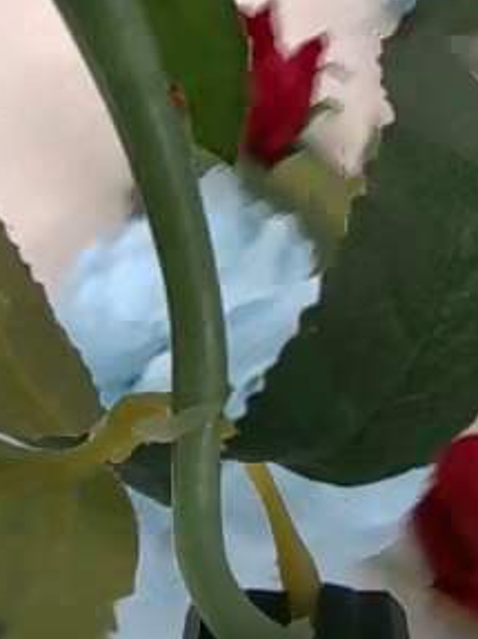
1. Pixel (470, 504) or pixel (27, 67), farther from camera?
pixel (27, 67)
2. Pixel (41, 263) or pixel (14, 10), farther from camera?
pixel (14, 10)
3. What's the depth to pixel (47, 145) (m)? Just the number.
0.369
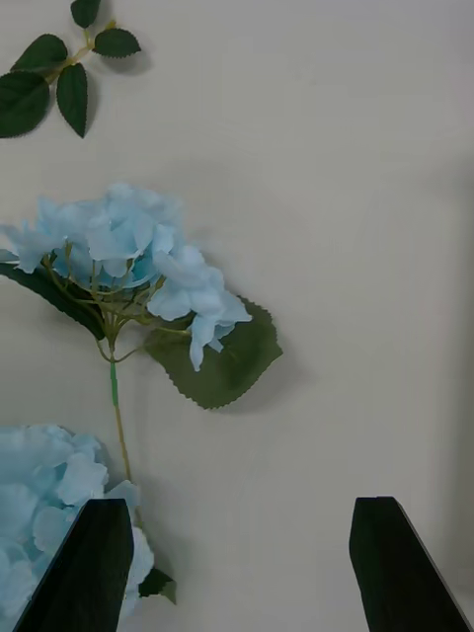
4. The blue flower near (138, 248) or pixel (166, 517), farther from camera?
pixel (166, 517)
5. Pixel (43, 158) or pixel (220, 284), farther from camera?
pixel (43, 158)
6. What's the depth to pixel (60, 291) (m)? Just the number.
0.260
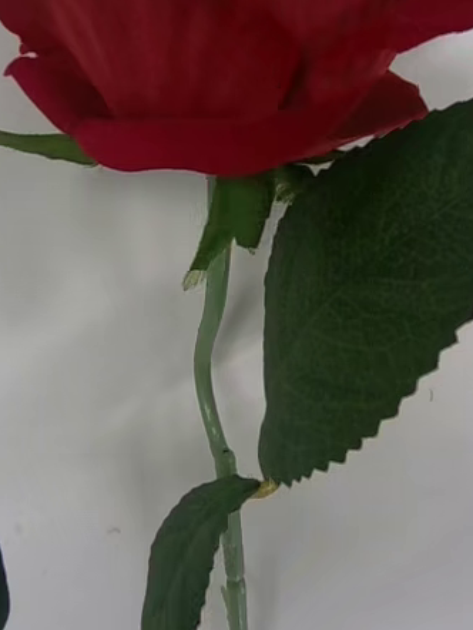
7. Pixel (50, 193) or pixel (171, 398), farther from camera?
pixel (171, 398)
8. Pixel (379, 619) or pixel (124, 399), farther from camera?
pixel (379, 619)
9. What's the depth to the stem near (205, 385) (m)? Just the number.
0.160
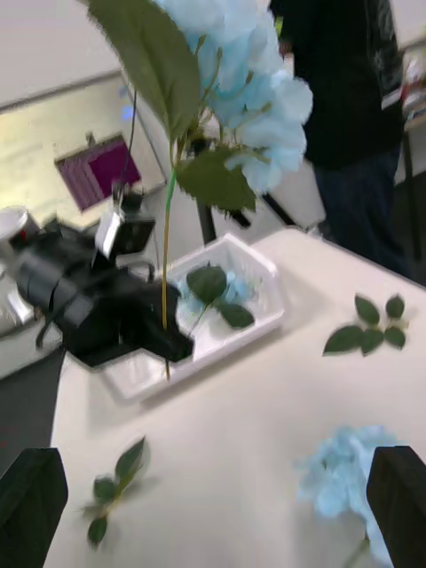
10. Pixel (312, 358) or pixel (269, 527), farther from camera?
pixel (312, 358)
11. Pixel (262, 230) or pixel (74, 114), farther from camera?
pixel (262, 230)
12. What's the depth to pixel (380, 359) (m)? Just the number.
0.527
